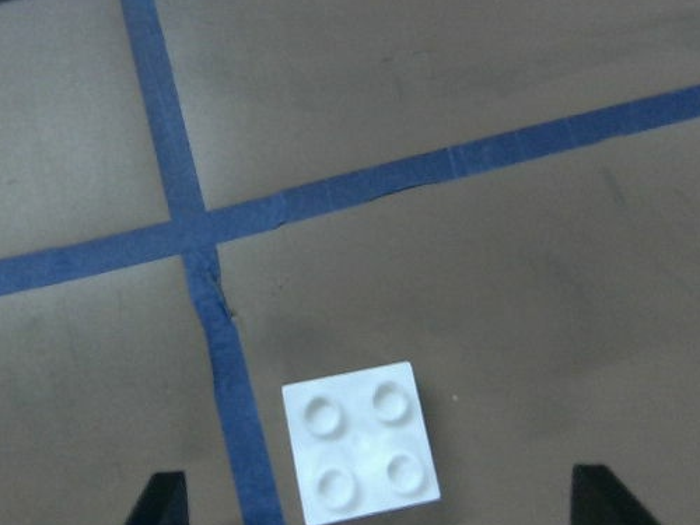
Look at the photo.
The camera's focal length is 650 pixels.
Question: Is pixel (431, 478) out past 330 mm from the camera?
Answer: nope

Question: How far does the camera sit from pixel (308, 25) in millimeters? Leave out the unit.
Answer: 197

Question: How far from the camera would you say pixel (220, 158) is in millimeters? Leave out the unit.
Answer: 185

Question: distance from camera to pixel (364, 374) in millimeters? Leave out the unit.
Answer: 157

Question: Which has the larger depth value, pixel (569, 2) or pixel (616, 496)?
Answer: pixel (569, 2)

